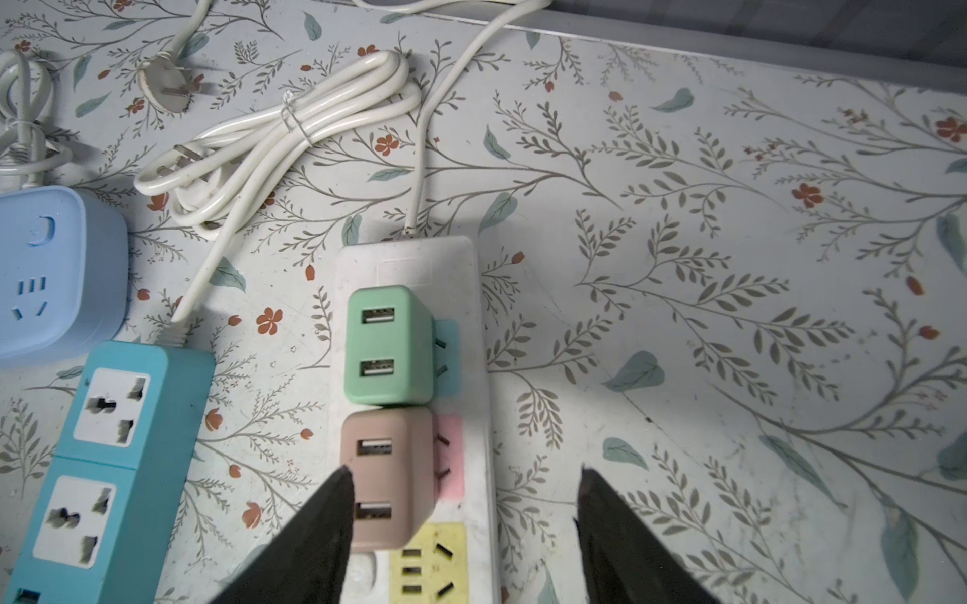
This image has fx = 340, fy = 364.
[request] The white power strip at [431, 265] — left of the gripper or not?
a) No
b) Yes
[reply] b) Yes
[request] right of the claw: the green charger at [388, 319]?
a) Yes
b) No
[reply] b) No
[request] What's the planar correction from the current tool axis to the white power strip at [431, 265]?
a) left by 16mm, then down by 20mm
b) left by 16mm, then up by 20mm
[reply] b) left by 16mm, then up by 20mm
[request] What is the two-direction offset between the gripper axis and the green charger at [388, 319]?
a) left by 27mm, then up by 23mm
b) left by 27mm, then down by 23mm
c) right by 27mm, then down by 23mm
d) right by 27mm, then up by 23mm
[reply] a) left by 27mm, then up by 23mm
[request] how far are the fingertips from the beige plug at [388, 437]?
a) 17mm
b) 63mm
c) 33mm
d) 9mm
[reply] c) 33mm
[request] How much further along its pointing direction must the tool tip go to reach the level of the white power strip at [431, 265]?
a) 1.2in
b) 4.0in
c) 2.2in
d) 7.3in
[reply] b) 4.0in
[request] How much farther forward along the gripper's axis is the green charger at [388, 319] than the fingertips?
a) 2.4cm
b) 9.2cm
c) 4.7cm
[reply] c) 4.7cm
